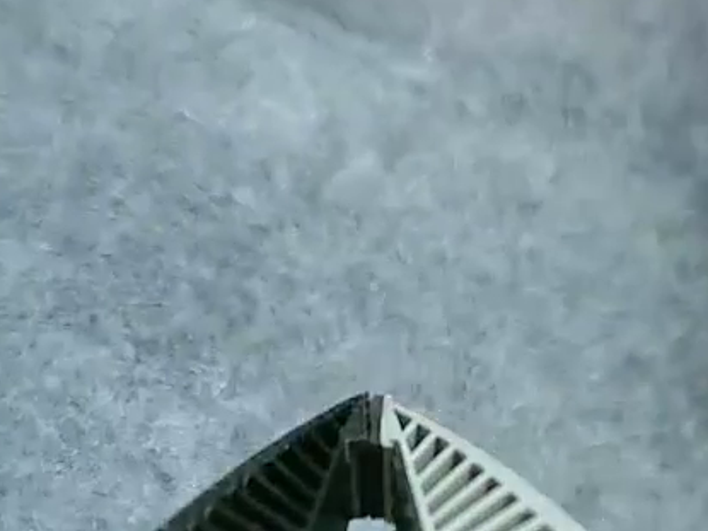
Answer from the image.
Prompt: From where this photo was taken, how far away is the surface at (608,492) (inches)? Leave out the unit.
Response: 6.3

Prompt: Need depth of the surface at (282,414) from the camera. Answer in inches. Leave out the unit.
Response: 6.4

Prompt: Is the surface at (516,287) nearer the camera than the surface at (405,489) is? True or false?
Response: False

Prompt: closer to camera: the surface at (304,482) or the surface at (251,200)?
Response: surface at (304,482)

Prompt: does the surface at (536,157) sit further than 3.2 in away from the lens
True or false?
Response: True

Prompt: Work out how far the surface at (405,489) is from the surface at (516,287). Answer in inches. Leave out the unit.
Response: 2.8

